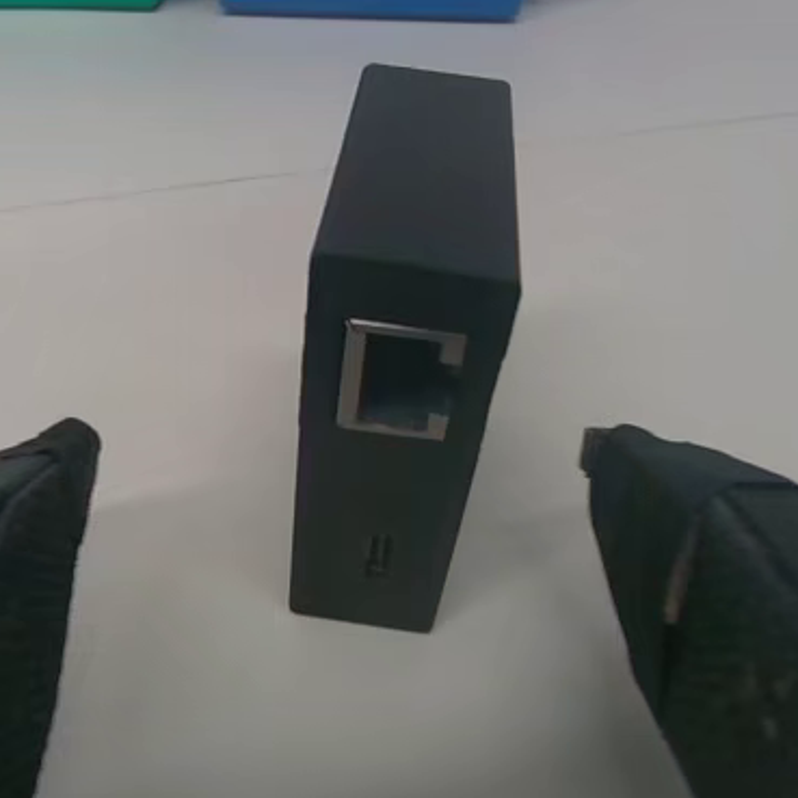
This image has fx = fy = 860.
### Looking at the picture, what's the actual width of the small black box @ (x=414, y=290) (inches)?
0.8 inches

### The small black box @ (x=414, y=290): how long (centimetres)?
7.9 centimetres

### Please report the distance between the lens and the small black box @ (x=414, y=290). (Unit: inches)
3.3 inches

